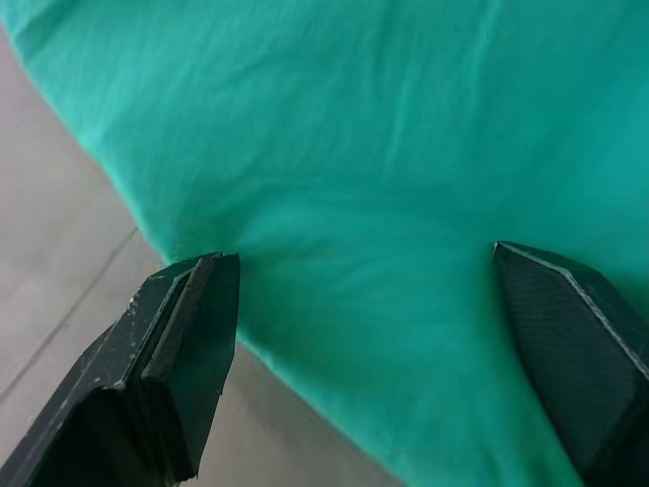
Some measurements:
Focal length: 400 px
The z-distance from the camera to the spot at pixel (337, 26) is 94 mm.
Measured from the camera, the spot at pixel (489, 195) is 96 mm away.
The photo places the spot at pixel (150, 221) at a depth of 98 mm.
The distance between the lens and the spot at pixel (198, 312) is 69 mm.
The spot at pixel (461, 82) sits 93 mm from the camera.
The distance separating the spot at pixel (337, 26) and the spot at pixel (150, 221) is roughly 65 mm.
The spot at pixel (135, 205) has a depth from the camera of 100 mm.
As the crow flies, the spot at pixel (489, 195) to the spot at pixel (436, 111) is 24 mm.
